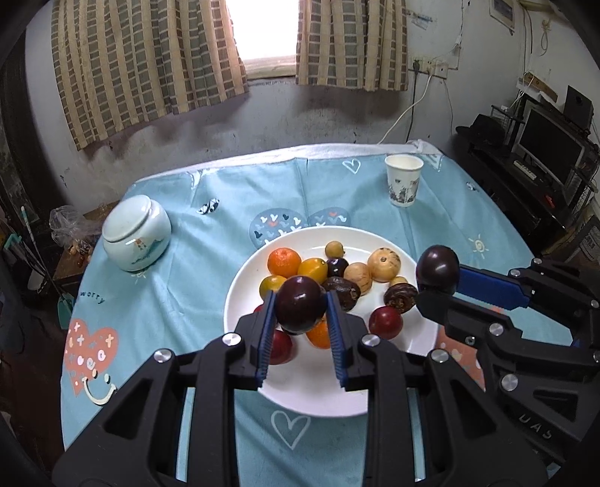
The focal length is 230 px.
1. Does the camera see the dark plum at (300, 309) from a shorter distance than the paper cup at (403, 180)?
yes
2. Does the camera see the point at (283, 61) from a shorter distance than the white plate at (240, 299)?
no
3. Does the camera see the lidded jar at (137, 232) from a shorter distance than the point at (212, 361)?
no
